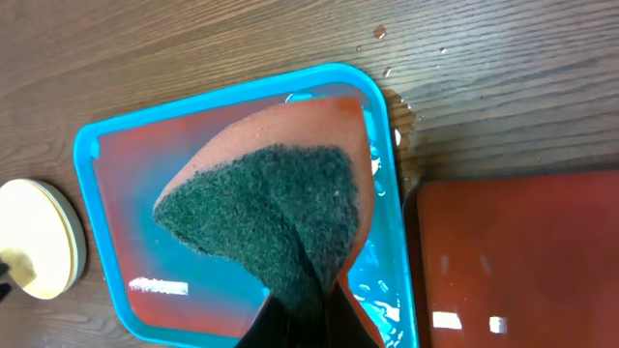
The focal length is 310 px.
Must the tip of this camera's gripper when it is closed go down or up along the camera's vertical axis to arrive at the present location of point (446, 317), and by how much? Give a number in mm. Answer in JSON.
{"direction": "down", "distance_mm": 95}

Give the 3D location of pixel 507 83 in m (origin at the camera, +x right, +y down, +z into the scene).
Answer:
(0.151, -0.067, 0.234)

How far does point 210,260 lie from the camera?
378mm

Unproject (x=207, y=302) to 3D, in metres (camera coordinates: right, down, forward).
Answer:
(-0.125, 0.163, 0.392)

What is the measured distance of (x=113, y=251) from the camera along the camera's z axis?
0.444 metres

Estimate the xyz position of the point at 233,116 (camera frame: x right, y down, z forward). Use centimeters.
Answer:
(-7.6, -5.9, 32.8)

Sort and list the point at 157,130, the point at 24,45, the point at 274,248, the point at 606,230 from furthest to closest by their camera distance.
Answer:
the point at 24,45 → the point at 157,130 → the point at 606,230 → the point at 274,248

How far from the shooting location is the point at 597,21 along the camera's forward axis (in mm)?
208

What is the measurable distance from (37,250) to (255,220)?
60.7 cm

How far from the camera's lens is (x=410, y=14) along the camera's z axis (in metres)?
0.250

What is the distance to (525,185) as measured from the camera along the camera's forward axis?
0.781 feet

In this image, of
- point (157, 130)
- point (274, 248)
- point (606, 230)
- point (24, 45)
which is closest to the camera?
point (274, 248)

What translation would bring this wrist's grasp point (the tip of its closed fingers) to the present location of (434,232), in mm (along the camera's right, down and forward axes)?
(110, 17, 174)

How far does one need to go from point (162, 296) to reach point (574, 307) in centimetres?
44.7

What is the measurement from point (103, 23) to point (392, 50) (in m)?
0.345

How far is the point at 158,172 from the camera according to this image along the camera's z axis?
383mm

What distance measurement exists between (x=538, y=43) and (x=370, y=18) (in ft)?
0.407

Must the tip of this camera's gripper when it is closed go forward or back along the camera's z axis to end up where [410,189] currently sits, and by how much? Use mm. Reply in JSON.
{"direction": "forward", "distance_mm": 180}

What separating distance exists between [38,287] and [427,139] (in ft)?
2.038

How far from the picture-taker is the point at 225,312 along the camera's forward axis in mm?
384

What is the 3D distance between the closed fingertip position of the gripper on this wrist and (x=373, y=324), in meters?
0.253

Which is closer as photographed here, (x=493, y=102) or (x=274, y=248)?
(x=274, y=248)

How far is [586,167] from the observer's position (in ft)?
0.737

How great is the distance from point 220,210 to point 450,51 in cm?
24.0

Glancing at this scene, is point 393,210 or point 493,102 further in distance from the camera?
point 393,210

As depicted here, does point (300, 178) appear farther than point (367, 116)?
No

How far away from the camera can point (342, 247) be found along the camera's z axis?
73mm
